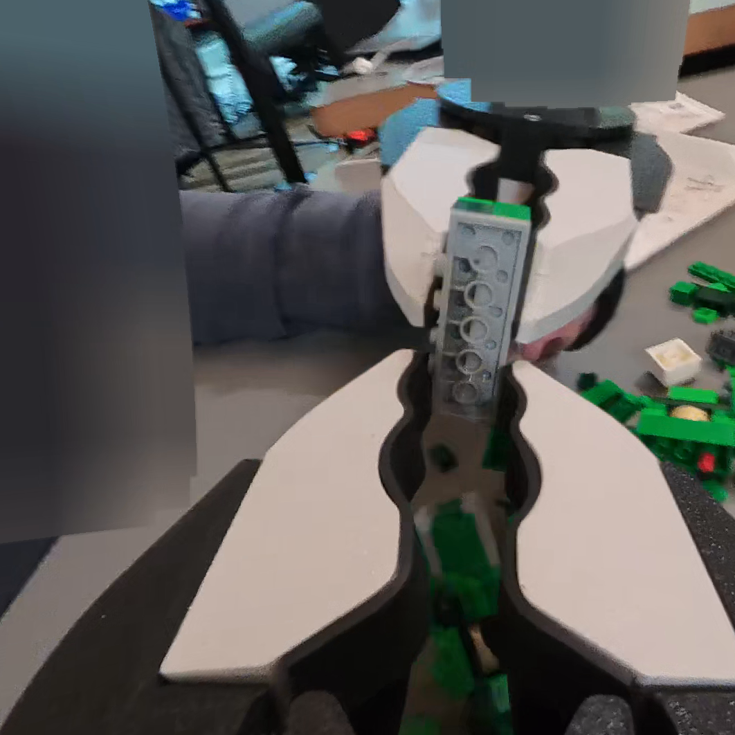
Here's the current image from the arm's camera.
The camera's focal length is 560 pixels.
Query: Do you think the surface at x=403, y=174 or the surface at x=560, y=305 is closer to the camera?
Result: The surface at x=560, y=305
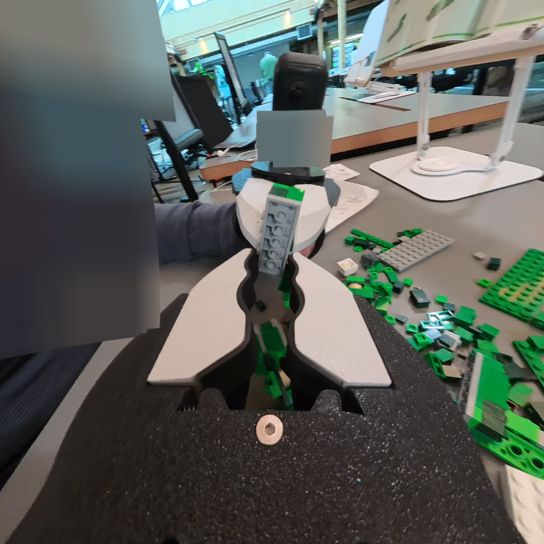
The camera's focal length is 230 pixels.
Query: Do you think the surface at x=382, y=194 or the surface at x=407, y=536 is closer to the camera?
Result: The surface at x=407, y=536
